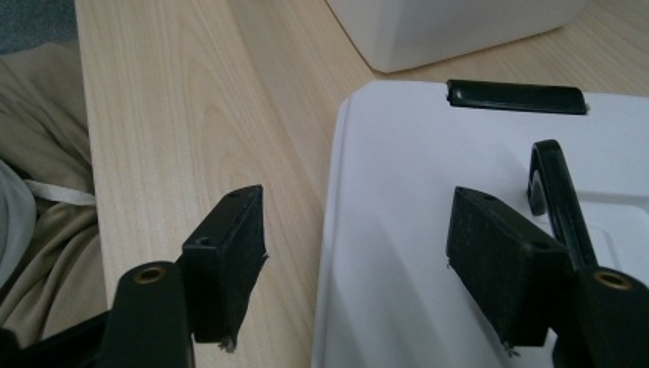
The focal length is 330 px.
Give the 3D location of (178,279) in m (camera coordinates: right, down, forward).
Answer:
(-0.028, 0.018, 0.064)

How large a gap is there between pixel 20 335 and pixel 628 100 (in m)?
0.38

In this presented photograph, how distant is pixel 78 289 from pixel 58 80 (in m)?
0.19

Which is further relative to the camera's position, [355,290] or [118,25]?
[118,25]

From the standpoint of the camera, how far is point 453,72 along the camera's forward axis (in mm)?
216

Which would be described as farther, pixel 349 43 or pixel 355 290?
pixel 349 43

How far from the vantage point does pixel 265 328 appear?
0.14 m

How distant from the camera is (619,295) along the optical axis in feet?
0.20

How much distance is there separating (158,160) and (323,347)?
0.13 meters

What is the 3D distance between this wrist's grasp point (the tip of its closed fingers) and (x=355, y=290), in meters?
0.04

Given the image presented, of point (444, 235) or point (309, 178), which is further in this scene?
point (309, 178)

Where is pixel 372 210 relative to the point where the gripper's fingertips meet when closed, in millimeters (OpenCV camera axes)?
(12, 3, 28)

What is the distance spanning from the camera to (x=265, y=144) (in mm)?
189

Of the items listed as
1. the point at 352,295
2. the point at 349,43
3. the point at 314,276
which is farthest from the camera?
the point at 349,43

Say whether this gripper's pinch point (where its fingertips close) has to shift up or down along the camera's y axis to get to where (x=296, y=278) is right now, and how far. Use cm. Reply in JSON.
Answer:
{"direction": "down", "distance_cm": 3.5}

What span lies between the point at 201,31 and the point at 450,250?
21.8 centimetres

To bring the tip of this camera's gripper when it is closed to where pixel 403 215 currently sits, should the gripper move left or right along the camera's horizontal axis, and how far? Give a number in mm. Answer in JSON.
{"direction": "right", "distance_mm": 25}

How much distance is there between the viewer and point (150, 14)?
240 millimetres

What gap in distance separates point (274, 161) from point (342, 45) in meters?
0.10

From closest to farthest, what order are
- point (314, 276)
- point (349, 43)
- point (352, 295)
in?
point (352, 295) → point (314, 276) → point (349, 43)

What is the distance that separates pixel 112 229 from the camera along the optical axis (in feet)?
0.54

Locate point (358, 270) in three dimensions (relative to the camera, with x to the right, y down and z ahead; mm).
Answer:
(14, 33, 129)

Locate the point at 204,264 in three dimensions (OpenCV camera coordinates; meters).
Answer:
(-0.024, 0.016, 0.068)

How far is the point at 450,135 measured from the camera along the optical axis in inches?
6.23

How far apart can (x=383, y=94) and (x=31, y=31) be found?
1.46 m

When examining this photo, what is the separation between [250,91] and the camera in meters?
0.21

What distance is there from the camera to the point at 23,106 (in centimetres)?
28.7
